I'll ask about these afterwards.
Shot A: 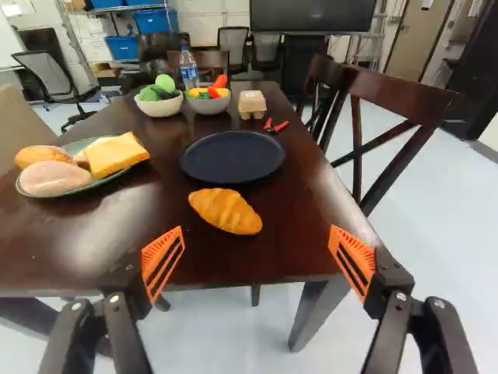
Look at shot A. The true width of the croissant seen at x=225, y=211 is 65 mm.
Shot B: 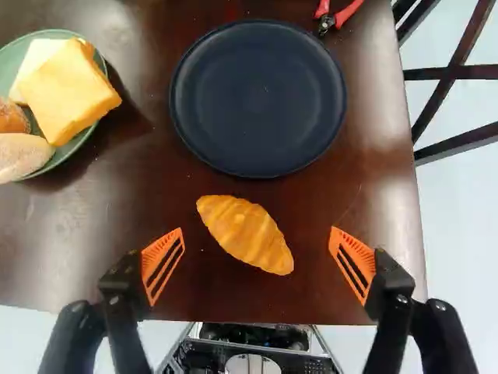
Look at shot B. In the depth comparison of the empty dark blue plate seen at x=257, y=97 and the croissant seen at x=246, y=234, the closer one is the croissant.
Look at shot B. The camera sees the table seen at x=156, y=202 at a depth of 263 mm.
